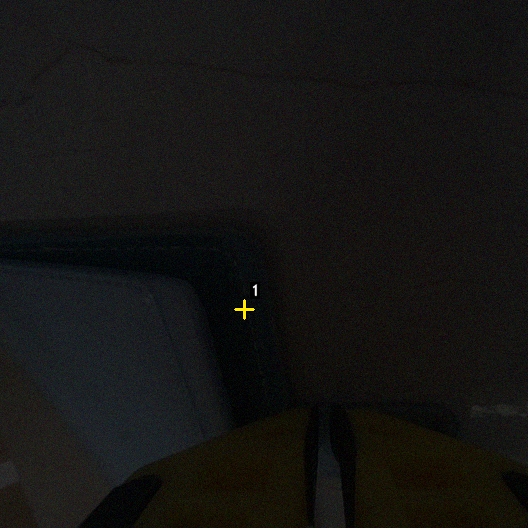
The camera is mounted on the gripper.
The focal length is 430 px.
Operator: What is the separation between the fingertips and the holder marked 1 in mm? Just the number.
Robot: 35
